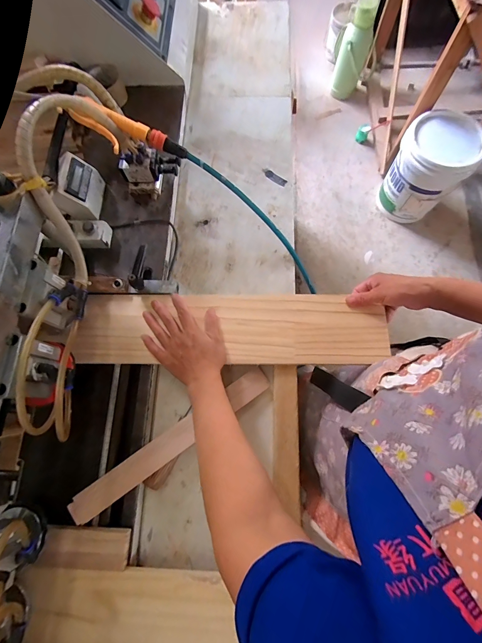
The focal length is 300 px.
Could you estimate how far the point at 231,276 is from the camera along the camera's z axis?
563 mm

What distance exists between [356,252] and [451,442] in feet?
4.562

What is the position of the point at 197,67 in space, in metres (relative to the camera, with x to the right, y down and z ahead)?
(-0.107, -0.622, 0.722)

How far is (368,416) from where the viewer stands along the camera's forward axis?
270 mm

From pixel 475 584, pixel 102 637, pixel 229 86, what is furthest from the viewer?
pixel 229 86

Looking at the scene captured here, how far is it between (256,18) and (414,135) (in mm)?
756

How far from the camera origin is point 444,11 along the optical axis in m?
1.424

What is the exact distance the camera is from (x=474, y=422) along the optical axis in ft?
0.624

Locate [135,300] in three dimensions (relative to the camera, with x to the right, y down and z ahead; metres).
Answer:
(-0.186, -0.036, 0.518)

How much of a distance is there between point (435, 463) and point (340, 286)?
1.251 meters

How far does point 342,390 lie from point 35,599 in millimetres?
510

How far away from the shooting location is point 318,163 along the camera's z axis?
1.581 m

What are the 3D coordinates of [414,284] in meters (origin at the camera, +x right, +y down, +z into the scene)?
(0.257, -0.054, 0.436)

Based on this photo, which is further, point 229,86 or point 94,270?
point 229,86

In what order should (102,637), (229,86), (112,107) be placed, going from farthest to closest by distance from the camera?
(229,86) > (112,107) > (102,637)

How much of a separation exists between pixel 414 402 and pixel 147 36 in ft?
2.694

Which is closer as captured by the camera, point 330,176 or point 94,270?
point 94,270

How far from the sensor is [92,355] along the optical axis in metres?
0.492

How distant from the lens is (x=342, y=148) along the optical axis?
5.356ft

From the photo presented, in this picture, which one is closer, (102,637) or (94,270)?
(102,637)

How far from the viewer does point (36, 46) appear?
601 mm

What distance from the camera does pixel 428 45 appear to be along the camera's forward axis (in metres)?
1.673

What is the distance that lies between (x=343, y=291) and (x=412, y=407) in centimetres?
118.8
